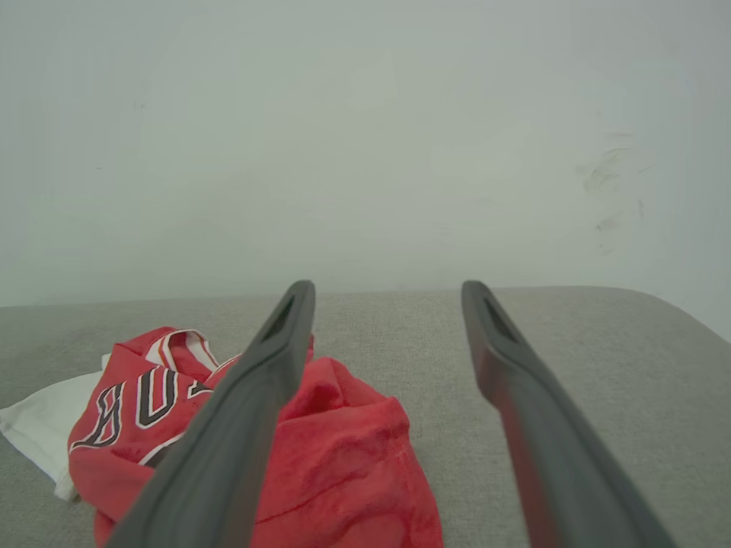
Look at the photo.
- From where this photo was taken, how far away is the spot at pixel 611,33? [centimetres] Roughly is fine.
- 49 centimetres
